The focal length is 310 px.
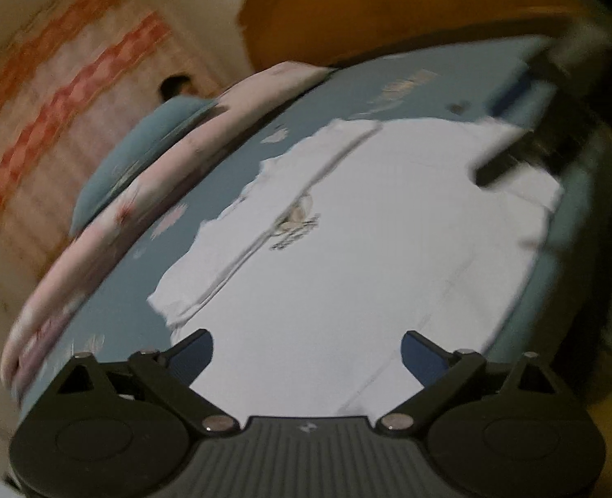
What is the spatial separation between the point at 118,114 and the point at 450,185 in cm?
257.0

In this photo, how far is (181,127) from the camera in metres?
0.943

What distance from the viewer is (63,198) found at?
1880 mm

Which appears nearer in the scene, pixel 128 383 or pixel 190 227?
pixel 128 383

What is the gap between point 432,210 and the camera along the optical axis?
0.896 feet

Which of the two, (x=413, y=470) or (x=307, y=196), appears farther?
(x=307, y=196)

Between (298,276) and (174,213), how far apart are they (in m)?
0.688

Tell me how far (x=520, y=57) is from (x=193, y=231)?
79.0cm

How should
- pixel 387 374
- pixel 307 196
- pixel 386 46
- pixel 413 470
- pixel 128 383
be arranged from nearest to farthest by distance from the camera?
pixel 413 470 → pixel 128 383 → pixel 387 374 → pixel 307 196 → pixel 386 46

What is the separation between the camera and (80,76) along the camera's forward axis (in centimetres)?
165.1

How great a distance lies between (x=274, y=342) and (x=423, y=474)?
238 millimetres

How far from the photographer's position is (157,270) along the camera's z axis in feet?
1.967

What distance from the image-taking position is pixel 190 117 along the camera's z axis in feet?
3.093

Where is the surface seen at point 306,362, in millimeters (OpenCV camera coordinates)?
(1, 91, 233)

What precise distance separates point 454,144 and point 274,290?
0.273 metres

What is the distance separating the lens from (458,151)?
31.0 centimetres

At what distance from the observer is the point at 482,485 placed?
3.5cm

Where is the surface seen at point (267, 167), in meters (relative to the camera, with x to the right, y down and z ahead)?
(-0.079, -0.168, 0.607)

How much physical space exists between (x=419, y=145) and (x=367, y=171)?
0.078m

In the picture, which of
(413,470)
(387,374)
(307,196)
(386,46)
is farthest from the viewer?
(386,46)

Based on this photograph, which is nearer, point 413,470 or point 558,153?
point 413,470

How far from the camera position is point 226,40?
193.7cm

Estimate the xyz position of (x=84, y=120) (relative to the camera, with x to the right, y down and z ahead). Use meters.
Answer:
(-1.766, -1.050, 1.807)
